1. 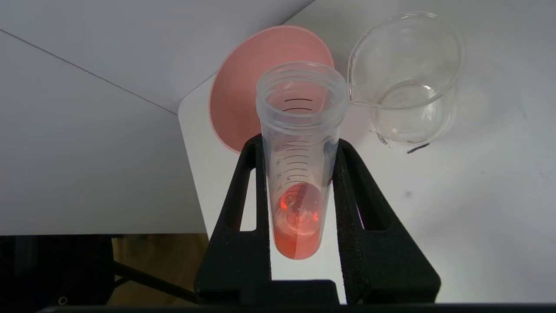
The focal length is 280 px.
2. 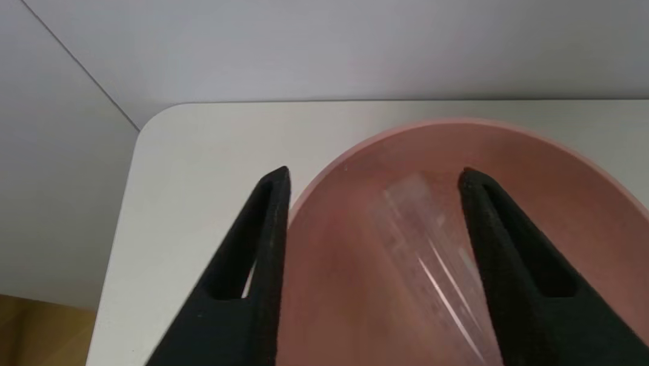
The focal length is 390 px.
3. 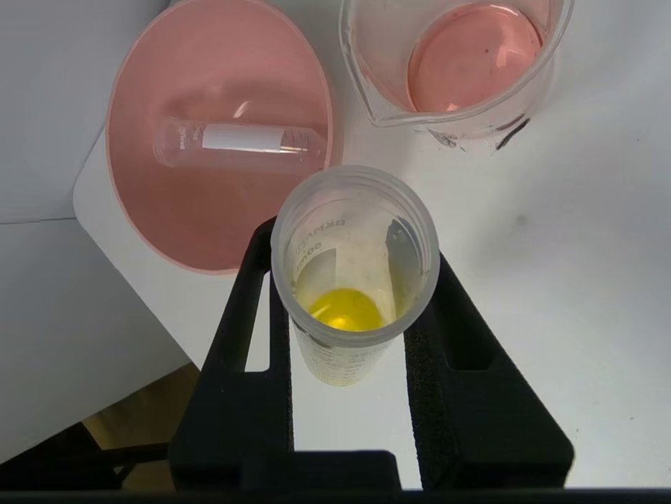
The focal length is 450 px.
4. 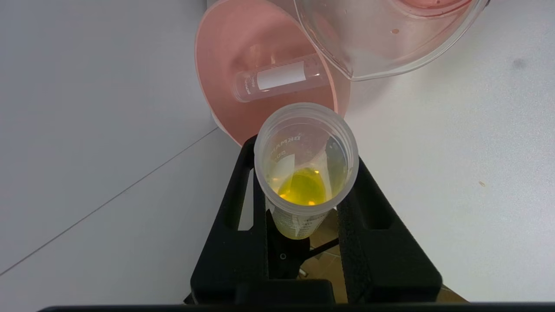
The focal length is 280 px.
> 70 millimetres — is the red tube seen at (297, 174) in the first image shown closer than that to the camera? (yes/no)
No.
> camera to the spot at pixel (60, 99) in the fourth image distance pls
246 millimetres or so.
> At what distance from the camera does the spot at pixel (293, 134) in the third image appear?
Roughly 259 millimetres.
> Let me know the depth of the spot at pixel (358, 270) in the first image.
It's about 73 millimetres away.
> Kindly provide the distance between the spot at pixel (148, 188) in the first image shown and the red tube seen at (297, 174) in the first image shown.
approx 609 millimetres
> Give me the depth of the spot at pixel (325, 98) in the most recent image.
272 millimetres or so.
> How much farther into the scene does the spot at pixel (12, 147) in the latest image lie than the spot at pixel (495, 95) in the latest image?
39 millimetres.
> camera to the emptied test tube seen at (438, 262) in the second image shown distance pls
The emptied test tube seen at (438, 262) in the second image shown sits about 191 millimetres away.
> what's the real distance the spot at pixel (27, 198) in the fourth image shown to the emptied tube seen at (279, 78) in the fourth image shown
It's about 268 millimetres.
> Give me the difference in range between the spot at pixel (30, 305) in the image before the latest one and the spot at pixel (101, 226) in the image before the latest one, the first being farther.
About 59 millimetres.
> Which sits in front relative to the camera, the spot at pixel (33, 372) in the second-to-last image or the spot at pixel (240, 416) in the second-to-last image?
Closer: the spot at pixel (240, 416) in the second-to-last image
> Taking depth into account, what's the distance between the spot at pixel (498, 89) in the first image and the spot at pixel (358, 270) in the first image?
I get 288 millimetres.
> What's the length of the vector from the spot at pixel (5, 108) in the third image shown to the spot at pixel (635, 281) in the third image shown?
My estimate is 395 millimetres.
